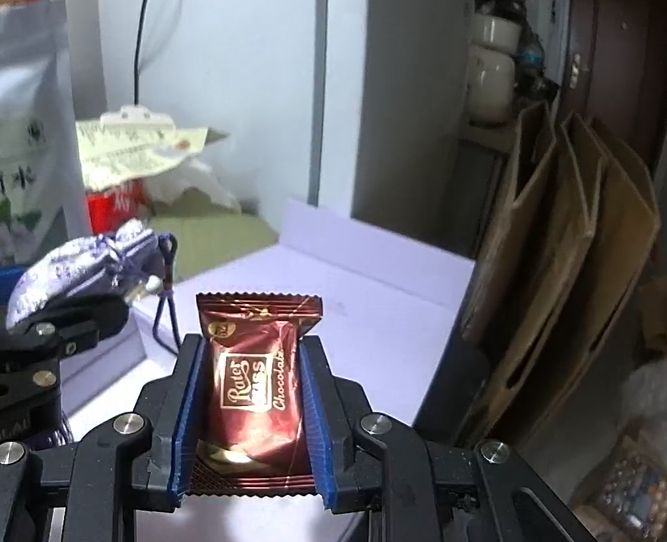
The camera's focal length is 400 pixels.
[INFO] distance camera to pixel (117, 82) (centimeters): 55.0
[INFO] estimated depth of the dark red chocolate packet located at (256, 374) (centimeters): 10.7
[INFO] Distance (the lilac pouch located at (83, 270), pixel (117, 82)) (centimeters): 58.6
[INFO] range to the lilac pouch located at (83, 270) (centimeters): 13.1
